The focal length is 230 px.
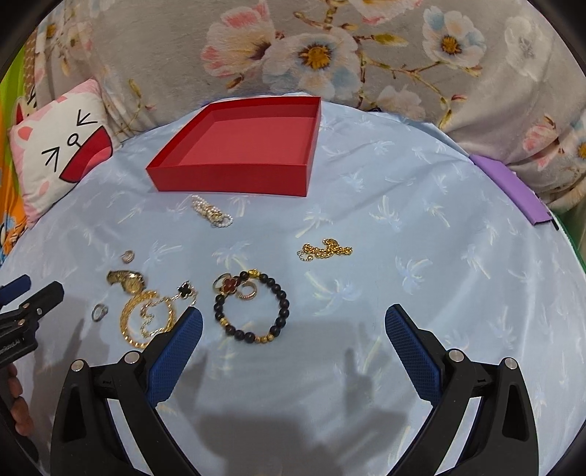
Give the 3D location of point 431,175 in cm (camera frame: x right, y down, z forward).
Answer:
(22.7, -11.7, 31.2)

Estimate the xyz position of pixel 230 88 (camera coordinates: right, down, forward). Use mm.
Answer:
(-155, -381, 437)

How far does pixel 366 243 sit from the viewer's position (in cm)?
22.5

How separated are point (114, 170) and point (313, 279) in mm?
500

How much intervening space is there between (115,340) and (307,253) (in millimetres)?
206

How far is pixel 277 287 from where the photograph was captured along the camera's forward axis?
186mm

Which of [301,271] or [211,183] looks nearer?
[301,271]

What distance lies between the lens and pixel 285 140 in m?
0.361

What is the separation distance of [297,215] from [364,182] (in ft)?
0.402

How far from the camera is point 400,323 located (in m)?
0.092

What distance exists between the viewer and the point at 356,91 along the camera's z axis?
0.425 metres

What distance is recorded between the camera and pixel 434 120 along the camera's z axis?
422 mm

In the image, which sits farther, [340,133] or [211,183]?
[340,133]

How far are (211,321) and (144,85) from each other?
0.624 m

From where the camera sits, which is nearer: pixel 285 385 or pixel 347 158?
pixel 285 385

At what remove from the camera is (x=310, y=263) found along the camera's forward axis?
8.24 inches

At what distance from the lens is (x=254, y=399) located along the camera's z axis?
0.417ft

